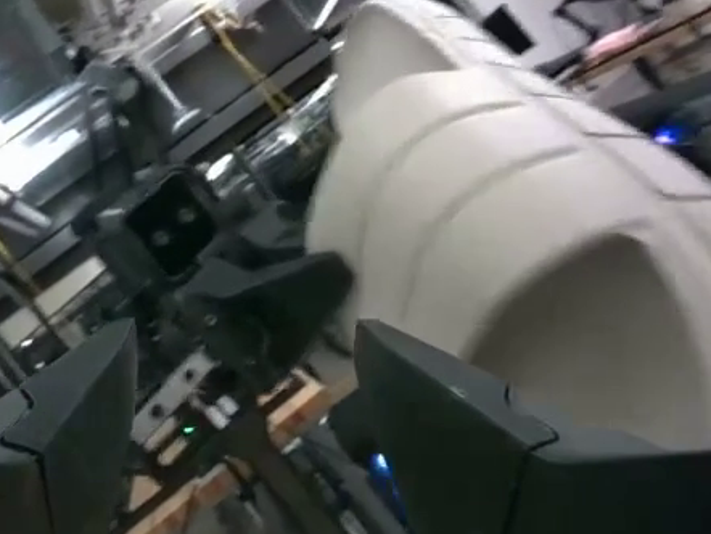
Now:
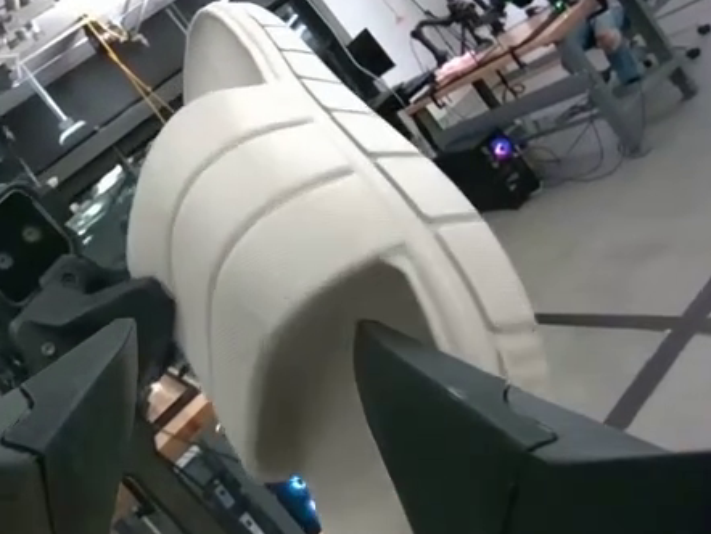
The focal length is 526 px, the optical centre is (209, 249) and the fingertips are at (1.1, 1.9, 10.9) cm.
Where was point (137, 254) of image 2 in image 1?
[323, 230]
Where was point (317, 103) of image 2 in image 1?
[520, 88]
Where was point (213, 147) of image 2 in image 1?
[413, 133]
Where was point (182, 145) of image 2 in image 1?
[374, 131]
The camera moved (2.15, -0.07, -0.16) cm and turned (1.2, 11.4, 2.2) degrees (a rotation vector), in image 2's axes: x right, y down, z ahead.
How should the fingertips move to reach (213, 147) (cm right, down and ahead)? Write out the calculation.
Same point in image 1: (413, 133)
Lens distortion: small
With the camera's turn undone = (413, 133) rotated by (-1.2, -11.4, -2.2) degrees = (295, 145)
Disparity in x = 295 - 213 = 82 px
Pixels from centre = 295 - 209 = 86 px
Depth = (focal length · move right - pixels from centre · move ahead) / disparity = (526 · 2.15 - 86 · (-0.16)) / 82 = (1130.9 - (-13.76)) / 82 = 1144.66 / 82 = 14.0 cm
Right of the camera = (x - centre x) · depth / focal length = (213 - 209) · 14.0 / 526 = 0.1 cm
Down from the camera = (y - centre y) · depth / focal length = (147 - 249) · 14.0 / 526 = -2.7 cm
From the fingertips = (right, down, depth) - fingertips = (0.1, -2.7, 14.0) - (1.1, 1.9, 10.9) = (-1.0, -4.6, 3.1) cm
Between the fingers? no
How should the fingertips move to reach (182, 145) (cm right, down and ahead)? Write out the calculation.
Same point in image 1: (374, 131)
Lens distortion: small
With the camera's turn undone = (374, 131) rotated by (-1.2, -11.4, -2.2) degrees = (260, 143)
Disparity in x = 260 - 182 = 78 px
Pixels from centre = 260 - 209 = 51 px
Depth = (focal length · move right - pixels from centre · move ahead) / disparity = (526 · 2.15 - 51 · (-0.16)) / 78 = (1130.9 - (-8.16)) / 78 = 1139.06 / 78 = 14.6 cm
Right of the camera = (x - centre x) · depth / focal length = (182 - 209) · 14.6 / 526 = -0.7 cm
Down from the camera = (y - centre y) · depth / focal length = (145 - 249) · 14.6 / 526 = -2.9 cm
From the fingertips = (right, down, depth) - fingertips = (-0.7, -2.9, 14.6) - (1.1, 1.9, 10.9) = (-1.8, -4.8, 3.7) cm
Between the fingers? no
